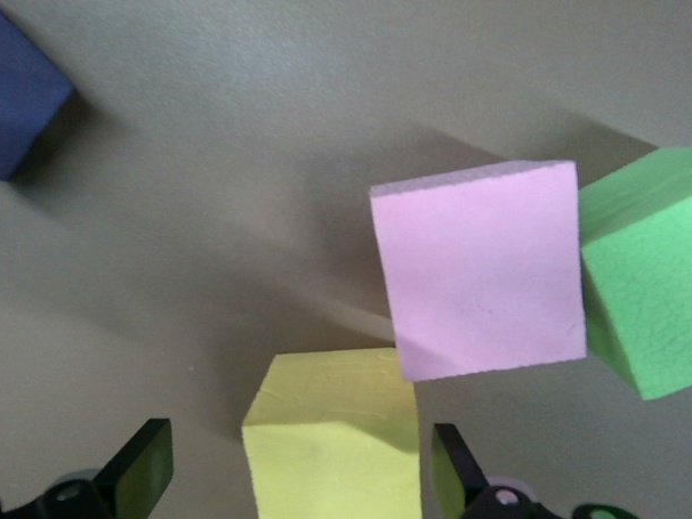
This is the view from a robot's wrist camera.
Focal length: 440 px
Assuming x increases rightward, does the pink block at column 480, row 251 have a smaller x-coordinate than the image's centre pixel?
[A] no [B] yes
A
If the picture were mirrored top-to-bottom, would the pink block at column 480, row 251 then sit nearer the bottom edge than the yellow block at column 330, row 427?
[A] no [B] yes
B
If y grows downward from the top of the photo, does the green block at column 637, row 210 have a bigger y than the yellow block at column 330, row 427?
[A] yes [B] no
B
If you stood beside the camera facing the same way as the lens, which side is the pink block at column 480, row 251 on, right or left?
[A] right [B] left
A
Would the green block at column 637, row 210 survive a crop that discards everything to the left of the gripper?
[A] no [B] yes
B
If the robot clears objects from left to right in the image, which does it pick first, the yellow block at column 330, row 427 or the green block at column 637, row 210?
[A] the yellow block [B] the green block
A
